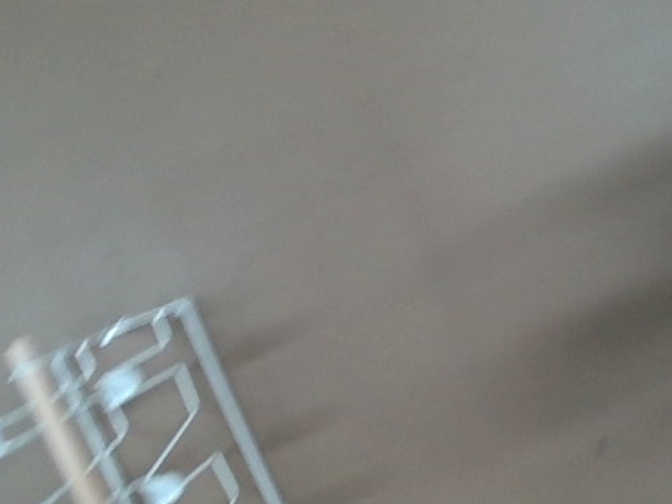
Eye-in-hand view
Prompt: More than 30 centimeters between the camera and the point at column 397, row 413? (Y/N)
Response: Y

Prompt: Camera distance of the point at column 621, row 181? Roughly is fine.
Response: 61 centimeters

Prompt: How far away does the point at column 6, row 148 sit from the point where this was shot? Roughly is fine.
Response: 66 centimeters

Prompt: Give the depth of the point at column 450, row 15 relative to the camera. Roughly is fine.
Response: 62 centimeters

